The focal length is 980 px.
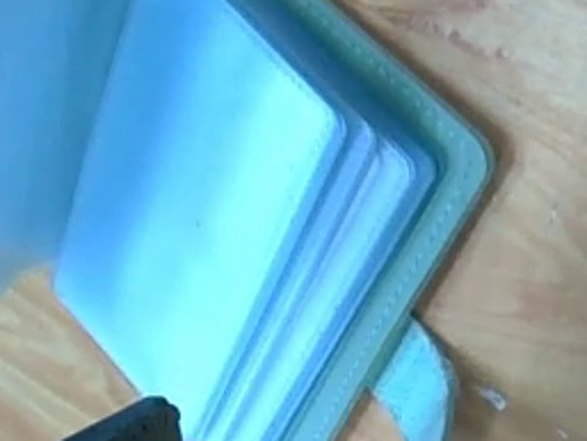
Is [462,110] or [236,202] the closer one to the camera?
[462,110]

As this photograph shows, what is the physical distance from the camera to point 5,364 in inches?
11.88

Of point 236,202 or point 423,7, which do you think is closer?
point 423,7

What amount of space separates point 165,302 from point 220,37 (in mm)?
60

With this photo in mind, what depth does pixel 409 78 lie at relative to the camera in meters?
0.174

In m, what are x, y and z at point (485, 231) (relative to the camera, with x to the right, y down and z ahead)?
(0.035, 0.002, 0.174)

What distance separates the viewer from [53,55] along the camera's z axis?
20.1 cm

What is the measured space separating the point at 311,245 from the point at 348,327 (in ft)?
0.059

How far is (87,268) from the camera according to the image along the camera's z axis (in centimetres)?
23.5

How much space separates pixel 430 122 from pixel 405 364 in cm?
4.9

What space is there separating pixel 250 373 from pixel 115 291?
43mm

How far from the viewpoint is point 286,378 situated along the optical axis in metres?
0.200

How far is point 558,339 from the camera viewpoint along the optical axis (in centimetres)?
16.9

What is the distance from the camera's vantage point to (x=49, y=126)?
212mm

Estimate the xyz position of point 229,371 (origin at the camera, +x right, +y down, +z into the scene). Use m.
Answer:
(-0.012, 0.031, 0.208)

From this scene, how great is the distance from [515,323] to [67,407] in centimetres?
15.6

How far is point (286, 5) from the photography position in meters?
0.190

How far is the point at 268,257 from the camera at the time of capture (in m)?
0.192

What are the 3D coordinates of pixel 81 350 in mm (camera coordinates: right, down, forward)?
(-55, 35, 274)
